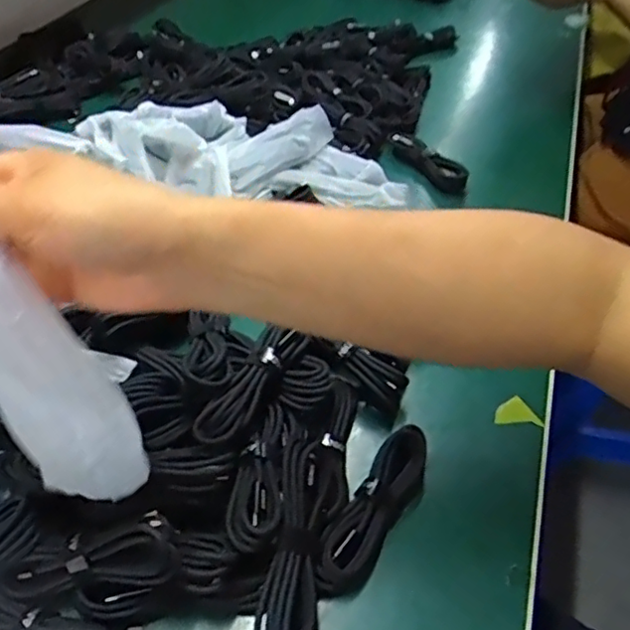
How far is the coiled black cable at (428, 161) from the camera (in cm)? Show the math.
Endpoints: (389, 141), (466, 186)
Actual size ≈ 9.5 cm
Size in pixels = √((466 - 389)² + (186 - 141)²) = 89 px
Focal length ≈ 590 px
Depth = focal length × actual size / size in pixels = 590 × 9.5 / 89 = 63.0 cm
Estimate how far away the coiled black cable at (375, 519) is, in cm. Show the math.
Endpoints: (422, 431), (320, 597)
Actual size ≈ 11.8 cm
Size in pixels = √((422 - 320)² + (597 - 431)²) = 195 px
Depth = focal length × actual size / size in pixels = 590 × 11.8 / 195 = 35.7 cm
